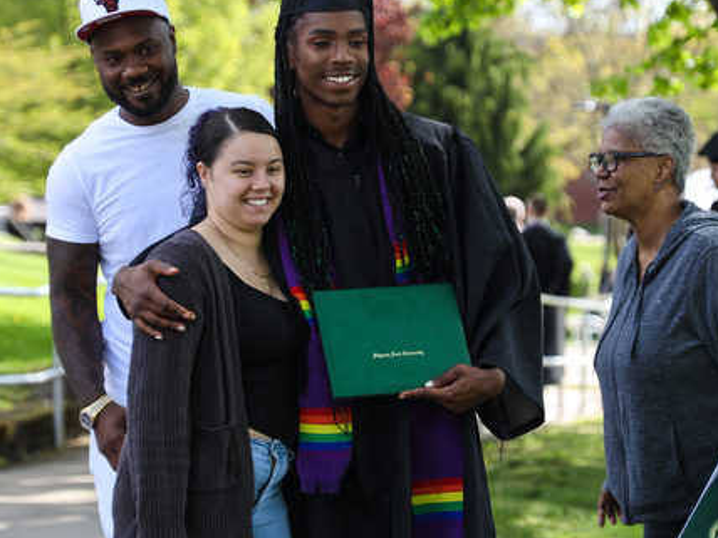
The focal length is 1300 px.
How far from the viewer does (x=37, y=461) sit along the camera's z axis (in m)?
9.45

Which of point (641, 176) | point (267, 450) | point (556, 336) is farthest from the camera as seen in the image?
point (556, 336)

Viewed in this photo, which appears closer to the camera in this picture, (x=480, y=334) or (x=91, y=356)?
(x=480, y=334)

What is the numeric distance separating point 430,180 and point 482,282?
10.9 inches

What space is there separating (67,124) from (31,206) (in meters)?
5.58

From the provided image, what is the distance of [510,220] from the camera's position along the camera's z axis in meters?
3.18

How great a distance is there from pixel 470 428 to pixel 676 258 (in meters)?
0.73

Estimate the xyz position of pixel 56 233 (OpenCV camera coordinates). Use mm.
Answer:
(-864, -101, 3661)

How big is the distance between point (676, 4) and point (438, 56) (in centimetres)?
2297

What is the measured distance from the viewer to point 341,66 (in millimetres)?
3072

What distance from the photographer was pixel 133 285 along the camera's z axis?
280 centimetres

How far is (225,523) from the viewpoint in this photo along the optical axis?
2.78 meters

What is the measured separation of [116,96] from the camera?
142 inches

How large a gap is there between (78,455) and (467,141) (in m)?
7.23

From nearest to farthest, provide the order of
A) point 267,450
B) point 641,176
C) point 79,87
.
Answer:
point 267,450
point 641,176
point 79,87

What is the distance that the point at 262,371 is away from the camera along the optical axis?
115 inches

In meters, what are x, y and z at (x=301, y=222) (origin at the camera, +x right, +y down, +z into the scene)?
(-0.14, -0.11, 3.05)

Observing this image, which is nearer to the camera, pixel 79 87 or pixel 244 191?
pixel 244 191

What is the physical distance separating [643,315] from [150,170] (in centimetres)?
139

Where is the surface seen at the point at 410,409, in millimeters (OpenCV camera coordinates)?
(118, 327, 3022)

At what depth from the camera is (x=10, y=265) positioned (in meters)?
18.0

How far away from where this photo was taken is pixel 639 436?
3.47m

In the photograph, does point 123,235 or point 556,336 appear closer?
point 123,235
